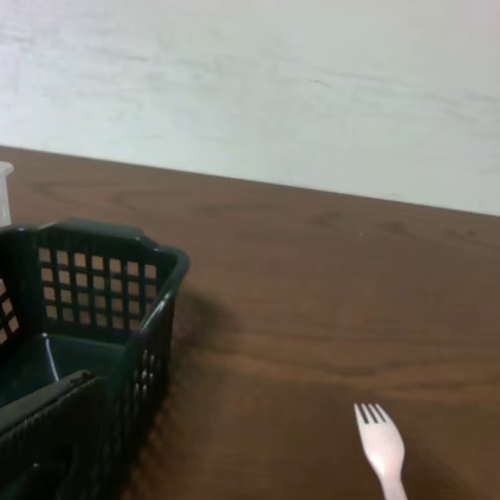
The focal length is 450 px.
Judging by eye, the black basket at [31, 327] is 315 millimetres from the camera.
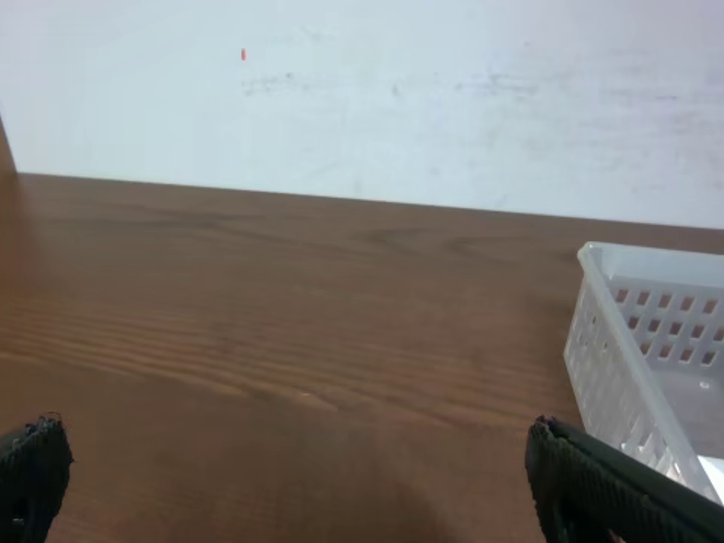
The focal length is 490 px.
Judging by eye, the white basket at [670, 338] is 344 millimetres from the camera.
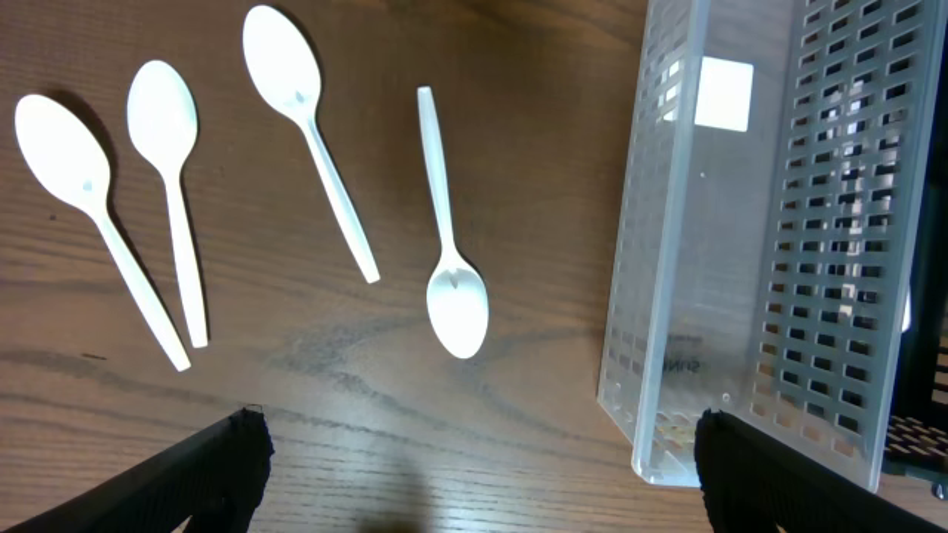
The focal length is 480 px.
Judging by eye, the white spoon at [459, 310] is 301 millimetres from the camera.
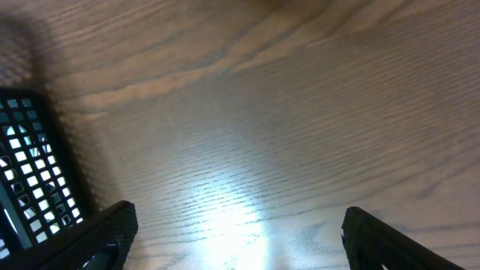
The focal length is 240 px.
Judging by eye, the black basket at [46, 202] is 225 millimetres from the camera.
